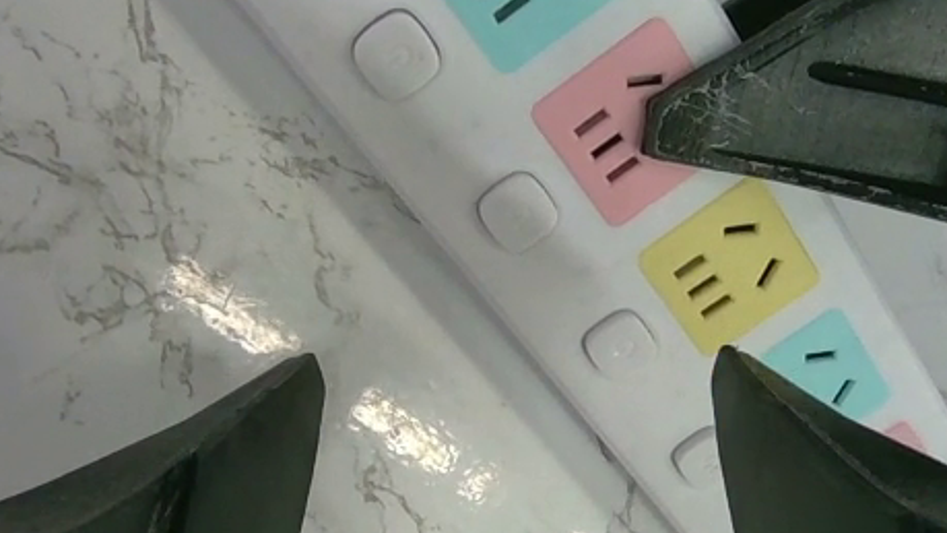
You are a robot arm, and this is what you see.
If this photo were cropped to just its right half, would most of the yellow outlet survive the crop?
a) no
b) yes

b) yes

One statement says the yellow outlet is right of the image centre; another says it is left. Which should be rejected, the second or the first?
a) the second
b) the first

a) the second

